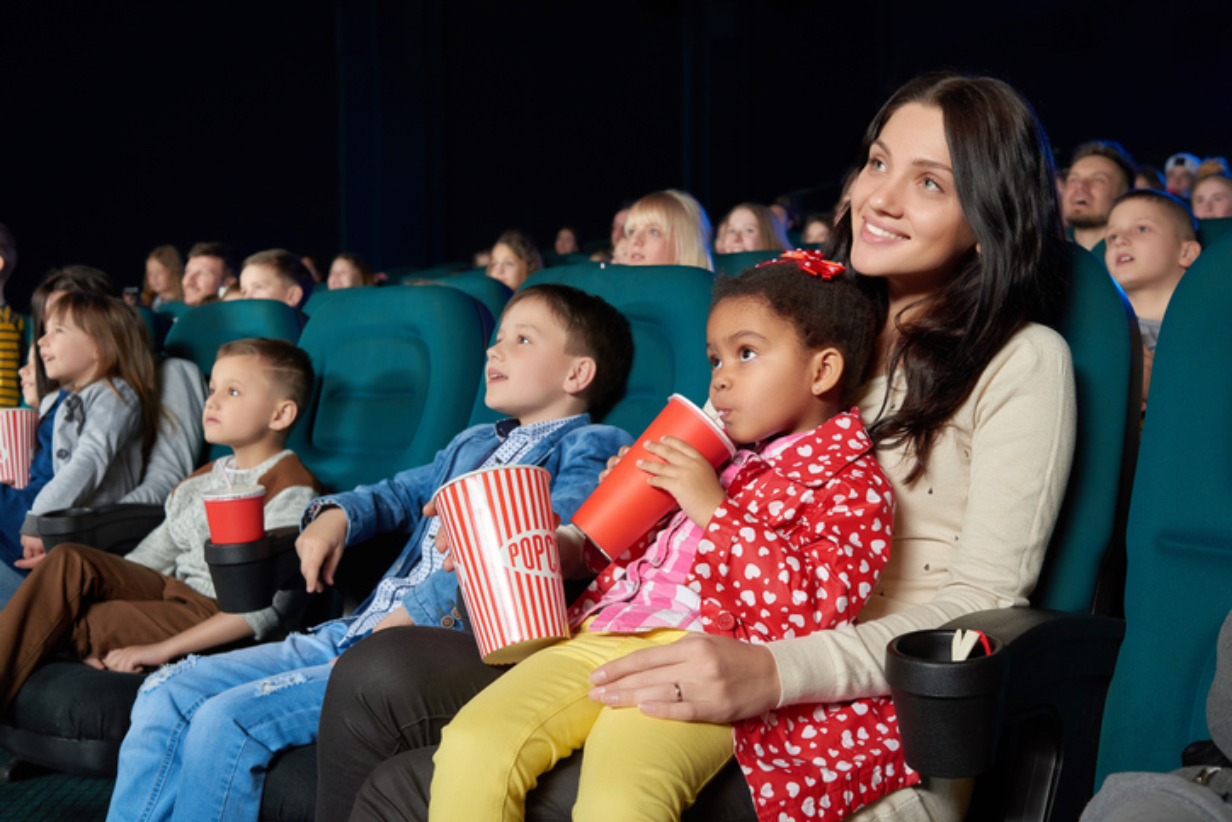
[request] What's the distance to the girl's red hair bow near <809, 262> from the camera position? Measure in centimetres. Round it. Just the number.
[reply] 163
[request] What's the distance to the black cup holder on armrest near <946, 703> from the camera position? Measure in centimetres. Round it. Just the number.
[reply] 124
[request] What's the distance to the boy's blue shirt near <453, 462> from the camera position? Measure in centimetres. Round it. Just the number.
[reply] 202
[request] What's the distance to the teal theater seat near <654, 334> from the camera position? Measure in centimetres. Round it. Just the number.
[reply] 202
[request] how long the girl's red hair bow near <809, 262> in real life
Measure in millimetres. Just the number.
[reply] 95
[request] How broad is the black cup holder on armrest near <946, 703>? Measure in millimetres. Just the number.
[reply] 89
